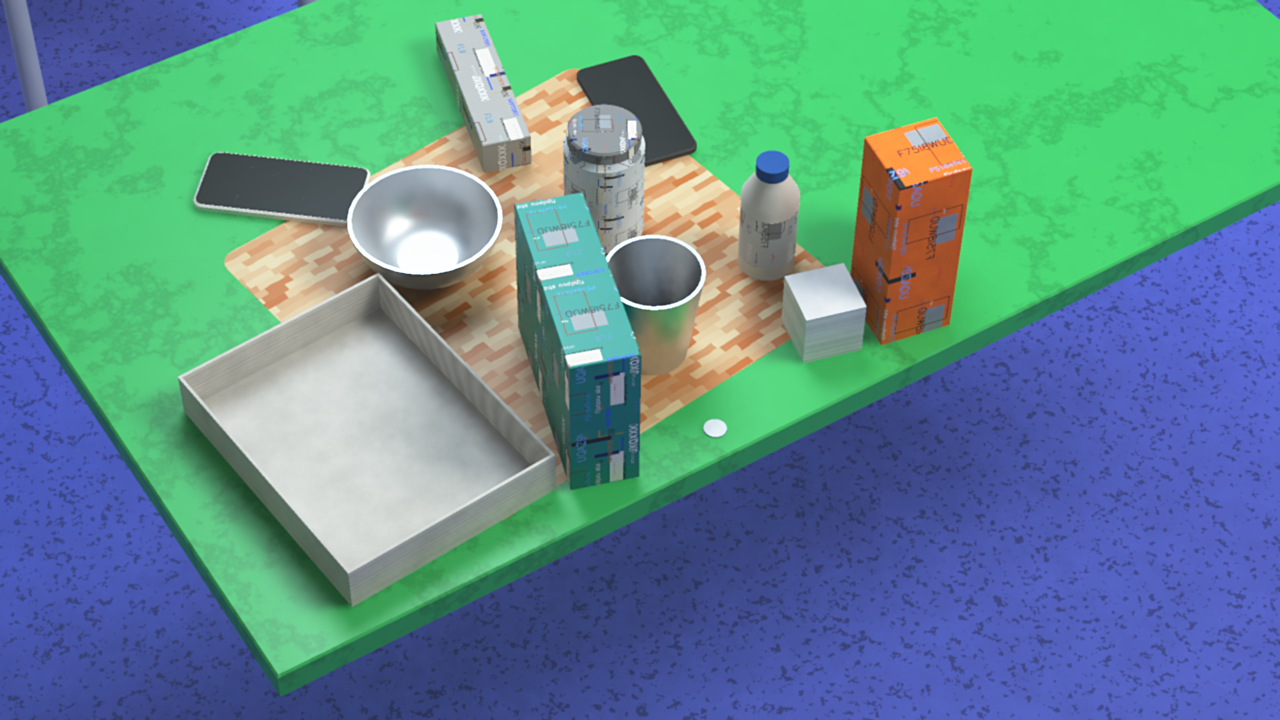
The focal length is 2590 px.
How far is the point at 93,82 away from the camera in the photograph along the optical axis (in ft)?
11.88

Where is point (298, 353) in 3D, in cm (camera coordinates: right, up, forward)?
(-30.5, 0.6, 231.5)

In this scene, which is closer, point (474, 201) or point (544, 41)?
point (474, 201)

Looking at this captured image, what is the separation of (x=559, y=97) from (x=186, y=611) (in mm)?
844

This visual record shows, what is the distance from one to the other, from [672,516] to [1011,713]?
47.3 cm

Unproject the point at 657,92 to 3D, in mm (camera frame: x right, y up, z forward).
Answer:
(17, 263, 2546)

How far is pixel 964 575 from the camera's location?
10.031ft

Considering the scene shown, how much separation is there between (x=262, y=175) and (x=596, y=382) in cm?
50.7

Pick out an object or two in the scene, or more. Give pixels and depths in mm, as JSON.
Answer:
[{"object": "cube", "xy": [823, 313], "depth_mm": 2283}, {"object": "phone", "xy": [644, 101], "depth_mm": 2537}]

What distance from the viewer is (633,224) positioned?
7.838ft

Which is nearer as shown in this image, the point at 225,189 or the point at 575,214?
the point at 575,214

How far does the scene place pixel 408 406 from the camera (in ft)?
7.46

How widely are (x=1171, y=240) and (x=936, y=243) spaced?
0.30 m

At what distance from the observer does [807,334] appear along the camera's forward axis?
2292 mm

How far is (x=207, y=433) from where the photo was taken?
7.363 ft

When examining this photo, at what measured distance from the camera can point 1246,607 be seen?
9.944 ft

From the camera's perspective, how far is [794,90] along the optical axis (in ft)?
8.41

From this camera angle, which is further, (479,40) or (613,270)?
(479,40)
